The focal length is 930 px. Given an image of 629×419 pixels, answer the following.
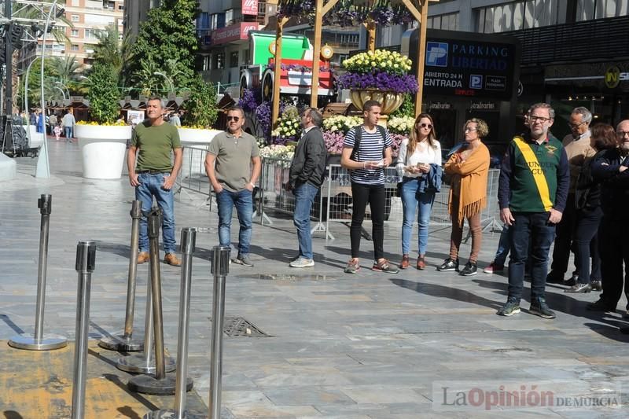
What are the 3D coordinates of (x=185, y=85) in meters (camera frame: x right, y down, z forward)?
(-9.34, -8.97, 67.50)

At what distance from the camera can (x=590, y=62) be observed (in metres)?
29.9

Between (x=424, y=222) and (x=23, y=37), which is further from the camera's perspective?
(x=23, y=37)

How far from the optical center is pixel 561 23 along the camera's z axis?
33594 mm

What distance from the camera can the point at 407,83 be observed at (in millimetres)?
15711

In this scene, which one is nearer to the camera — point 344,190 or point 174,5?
point 344,190

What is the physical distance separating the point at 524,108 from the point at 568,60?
362cm

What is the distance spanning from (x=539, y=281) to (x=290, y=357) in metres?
3.00

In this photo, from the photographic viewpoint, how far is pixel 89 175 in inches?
882

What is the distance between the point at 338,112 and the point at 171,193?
7.36m

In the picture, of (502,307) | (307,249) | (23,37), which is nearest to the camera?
(502,307)

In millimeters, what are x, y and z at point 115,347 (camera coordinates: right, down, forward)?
(-1385, 961, 6496)

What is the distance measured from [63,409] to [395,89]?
1123 cm

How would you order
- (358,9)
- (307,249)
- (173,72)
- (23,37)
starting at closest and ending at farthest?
1. (307,249)
2. (358,9)
3. (23,37)
4. (173,72)

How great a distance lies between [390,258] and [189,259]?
6.97m

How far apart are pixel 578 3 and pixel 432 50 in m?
7.60

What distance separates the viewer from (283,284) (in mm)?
9508

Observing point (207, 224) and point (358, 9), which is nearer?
point (207, 224)

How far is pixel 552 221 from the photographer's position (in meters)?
8.23

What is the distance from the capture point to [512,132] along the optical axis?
3134cm

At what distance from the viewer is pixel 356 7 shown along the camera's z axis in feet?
59.9

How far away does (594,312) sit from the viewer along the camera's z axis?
877 centimetres

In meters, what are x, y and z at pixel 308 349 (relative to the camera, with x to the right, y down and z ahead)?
(-0.04, 1.01, 6.77)
